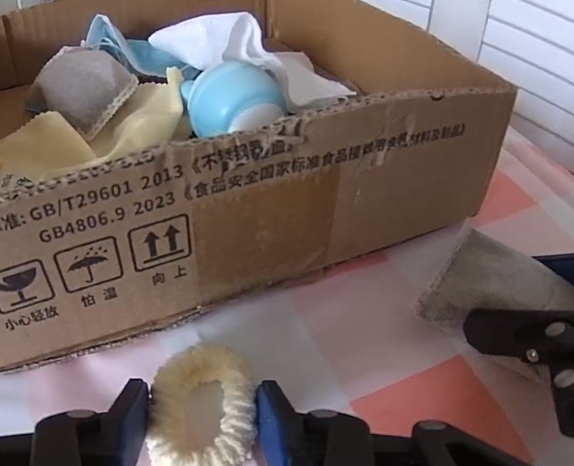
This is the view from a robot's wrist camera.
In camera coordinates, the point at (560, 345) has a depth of 13.5cm.
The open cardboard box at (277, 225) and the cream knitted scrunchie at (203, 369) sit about 5.8cm from each other.
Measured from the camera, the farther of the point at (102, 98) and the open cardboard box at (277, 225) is the point at (102, 98).
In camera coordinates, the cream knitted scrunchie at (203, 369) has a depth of 14.7cm.
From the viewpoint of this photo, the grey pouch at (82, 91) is 23.9cm away.
